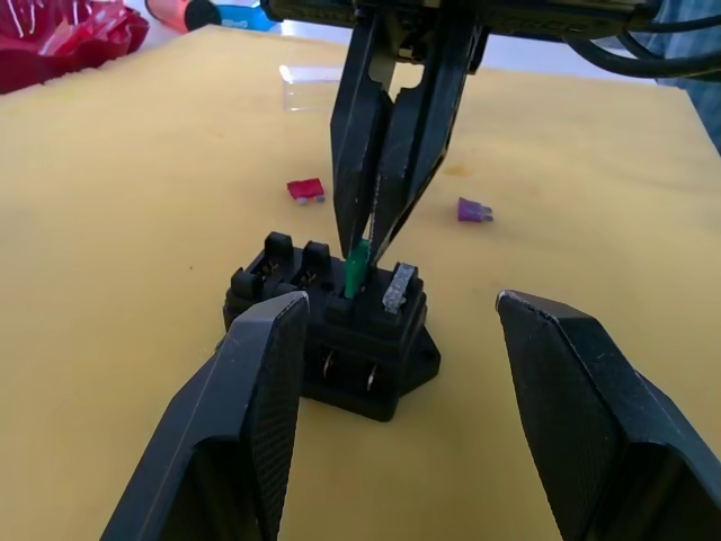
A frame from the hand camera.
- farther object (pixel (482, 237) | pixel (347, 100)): pixel (482, 237)
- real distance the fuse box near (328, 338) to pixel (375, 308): 0.7 inches
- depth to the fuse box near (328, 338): 5.6 inches
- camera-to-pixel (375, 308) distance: 5.5 inches
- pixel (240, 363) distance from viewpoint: 2.6 inches
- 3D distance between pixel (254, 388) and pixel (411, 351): 3.7 inches
